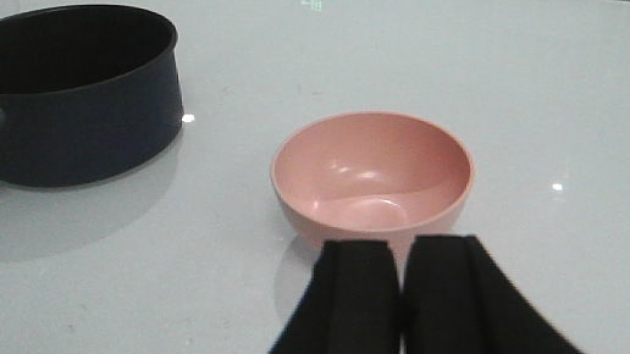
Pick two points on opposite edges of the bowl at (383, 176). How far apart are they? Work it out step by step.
True size ≈ 13.2 cm
Edge pixels: (271, 168), (467, 196)
Size in the image = sqrt((467 - 271)^2 + (196 - 168)^2) = 198 px
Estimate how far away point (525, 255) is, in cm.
41.2
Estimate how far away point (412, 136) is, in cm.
45.7
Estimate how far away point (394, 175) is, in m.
0.459
